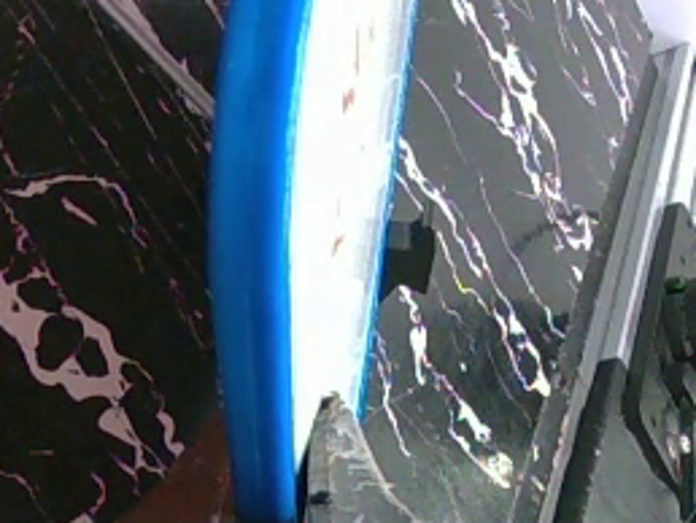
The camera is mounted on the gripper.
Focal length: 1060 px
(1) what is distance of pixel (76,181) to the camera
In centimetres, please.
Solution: 26.8 centimetres.
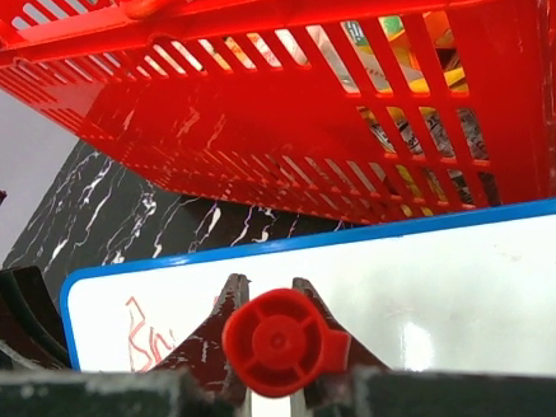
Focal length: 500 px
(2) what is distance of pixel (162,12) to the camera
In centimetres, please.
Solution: 19.0 centimetres.
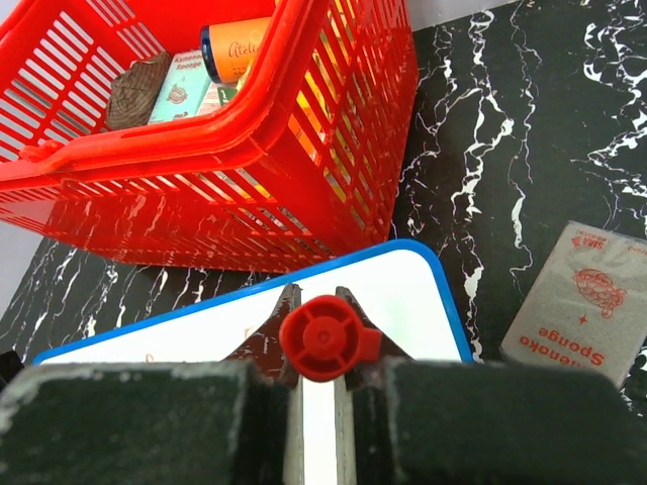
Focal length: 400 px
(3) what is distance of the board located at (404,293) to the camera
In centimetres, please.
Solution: 20.7 centimetres.
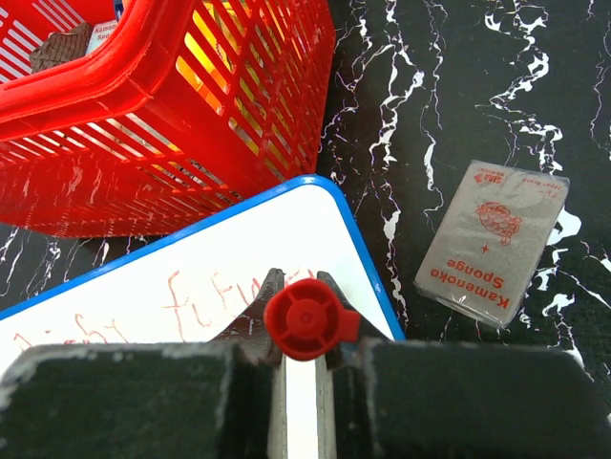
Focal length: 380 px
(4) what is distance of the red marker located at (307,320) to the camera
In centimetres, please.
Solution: 7.7 centimetres.
